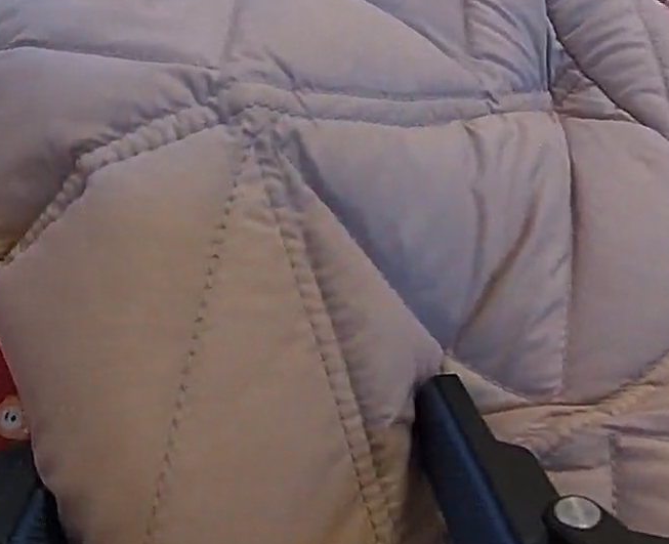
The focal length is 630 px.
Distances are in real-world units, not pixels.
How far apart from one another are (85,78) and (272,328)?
63 mm

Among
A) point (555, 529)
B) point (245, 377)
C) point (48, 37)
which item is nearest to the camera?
point (555, 529)

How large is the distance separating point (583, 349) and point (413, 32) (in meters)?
0.093

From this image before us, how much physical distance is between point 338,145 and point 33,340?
0.242 feet

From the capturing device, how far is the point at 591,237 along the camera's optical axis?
150mm

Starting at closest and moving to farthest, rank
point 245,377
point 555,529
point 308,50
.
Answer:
point 555,529, point 245,377, point 308,50

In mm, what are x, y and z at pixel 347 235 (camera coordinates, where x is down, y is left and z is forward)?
(-7, -3, 124)

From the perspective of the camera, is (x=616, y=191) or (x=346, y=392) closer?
(x=346, y=392)

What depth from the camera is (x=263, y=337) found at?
4.02 inches

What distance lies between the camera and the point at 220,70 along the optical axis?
5.15 inches

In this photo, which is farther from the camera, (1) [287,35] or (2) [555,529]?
(1) [287,35]

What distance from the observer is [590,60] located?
170 millimetres

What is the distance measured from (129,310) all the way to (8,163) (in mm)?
43

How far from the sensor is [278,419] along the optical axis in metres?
0.097

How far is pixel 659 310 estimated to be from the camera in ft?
0.479

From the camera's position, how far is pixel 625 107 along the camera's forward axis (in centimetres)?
16.3

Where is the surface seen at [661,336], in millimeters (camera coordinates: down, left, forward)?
(17, -82, 143)

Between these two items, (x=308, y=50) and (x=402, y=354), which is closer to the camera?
(x=402, y=354)

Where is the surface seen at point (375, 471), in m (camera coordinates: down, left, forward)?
(0.033, -0.007, 0.102)

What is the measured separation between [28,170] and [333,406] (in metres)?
0.071

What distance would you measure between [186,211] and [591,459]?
9.8 centimetres

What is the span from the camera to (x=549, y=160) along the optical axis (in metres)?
0.157

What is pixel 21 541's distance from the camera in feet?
0.229
